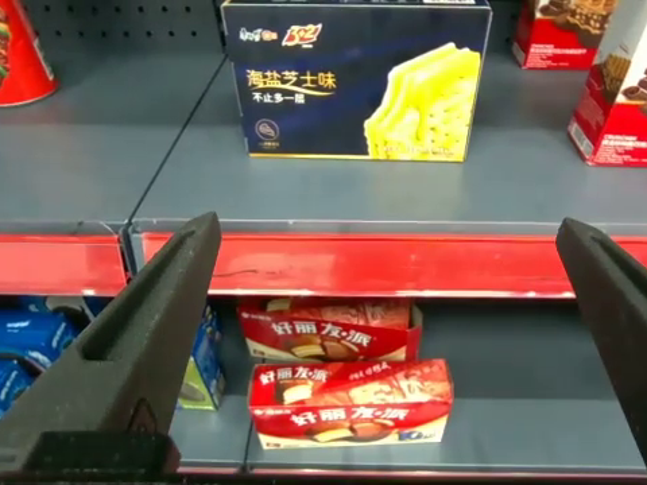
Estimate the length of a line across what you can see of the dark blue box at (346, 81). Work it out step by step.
Physical size ~ 16.2 cm
Edges: (235, 81), (479, 81)
Size in pixels = 479 - 235 = 244 px
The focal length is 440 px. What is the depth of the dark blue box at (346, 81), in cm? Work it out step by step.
Depth = focal length * physical size / size in pixels = 440 * 16.2 / 244 = 29.2 cm
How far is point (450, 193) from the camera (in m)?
0.306
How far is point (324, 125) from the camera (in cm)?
31.7
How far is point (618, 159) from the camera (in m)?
0.322
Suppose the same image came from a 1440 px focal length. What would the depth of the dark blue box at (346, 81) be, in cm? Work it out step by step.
Depth = focal length * physical size / size in pixels = 1440 * 16.2 / 244 = 95.6 cm
